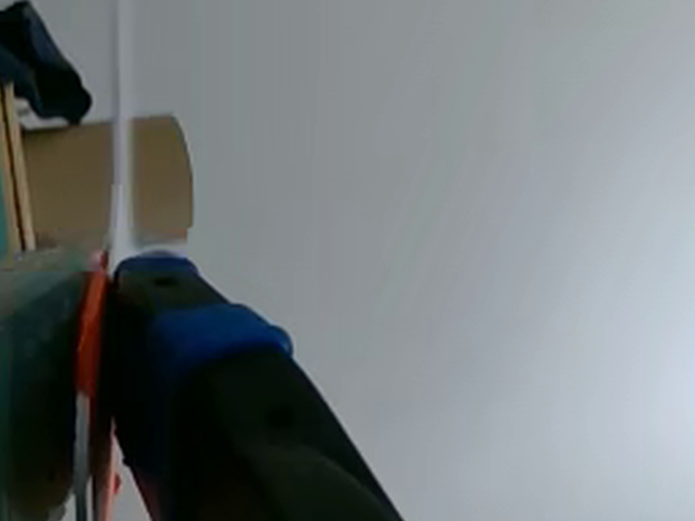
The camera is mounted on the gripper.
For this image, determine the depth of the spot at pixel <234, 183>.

I'd estimate 119.7 centimeters.

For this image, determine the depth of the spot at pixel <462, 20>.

I'd estimate 110.4 centimeters.

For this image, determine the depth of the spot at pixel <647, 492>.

I'd estimate 186.5 centimeters.

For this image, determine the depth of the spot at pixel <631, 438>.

I'd estimate 172.9 centimeters.

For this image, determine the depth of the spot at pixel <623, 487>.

I'd estimate 183.6 centimeters.

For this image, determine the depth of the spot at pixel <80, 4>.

I'd estimate 100.3 centimeters.

